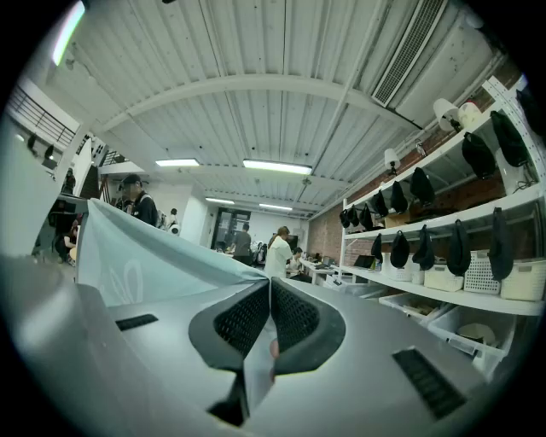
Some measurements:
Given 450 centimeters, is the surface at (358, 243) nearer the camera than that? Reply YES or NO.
YES.

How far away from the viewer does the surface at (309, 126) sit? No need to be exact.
162 centimeters.

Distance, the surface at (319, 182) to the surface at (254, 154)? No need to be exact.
164 centimeters.

